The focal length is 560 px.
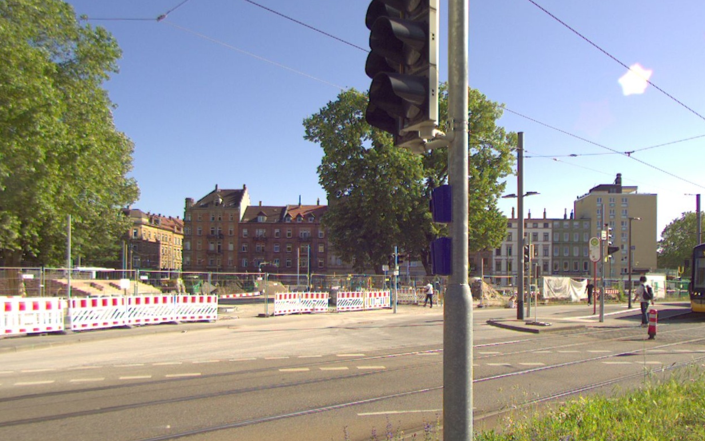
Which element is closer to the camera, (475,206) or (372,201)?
(372,201)

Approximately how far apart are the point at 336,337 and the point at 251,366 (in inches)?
198

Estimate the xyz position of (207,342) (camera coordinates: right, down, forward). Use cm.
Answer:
(-345, 280, 1344)

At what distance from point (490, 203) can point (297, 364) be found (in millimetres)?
49247

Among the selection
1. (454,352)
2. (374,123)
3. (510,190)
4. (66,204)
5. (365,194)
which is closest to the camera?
(374,123)

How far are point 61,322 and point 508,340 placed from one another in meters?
15.8

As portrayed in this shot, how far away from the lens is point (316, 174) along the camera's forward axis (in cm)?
5944

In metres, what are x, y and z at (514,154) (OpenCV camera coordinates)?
(6.52, -2.52, 22.54)

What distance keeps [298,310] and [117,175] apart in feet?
67.2

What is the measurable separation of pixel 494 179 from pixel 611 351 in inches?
1811

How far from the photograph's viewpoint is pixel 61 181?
30157mm

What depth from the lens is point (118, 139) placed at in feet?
132

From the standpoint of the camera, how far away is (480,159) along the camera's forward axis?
57264 millimetres

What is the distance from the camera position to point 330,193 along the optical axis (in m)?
55.6

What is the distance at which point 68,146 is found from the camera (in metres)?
28.0

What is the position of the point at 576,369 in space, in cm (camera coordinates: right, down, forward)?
(380, 241, 920)

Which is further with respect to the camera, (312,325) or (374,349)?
(312,325)

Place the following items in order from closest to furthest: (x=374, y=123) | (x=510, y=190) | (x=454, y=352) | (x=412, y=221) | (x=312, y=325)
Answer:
(x=374, y=123)
(x=454, y=352)
(x=312, y=325)
(x=510, y=190)
(x=412, y=221)

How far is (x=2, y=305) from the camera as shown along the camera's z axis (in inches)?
641

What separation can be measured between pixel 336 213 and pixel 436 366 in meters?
45.3

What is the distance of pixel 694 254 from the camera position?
2521 centimetres

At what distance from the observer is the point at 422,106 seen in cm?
282

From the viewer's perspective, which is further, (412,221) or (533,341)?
(412,221)
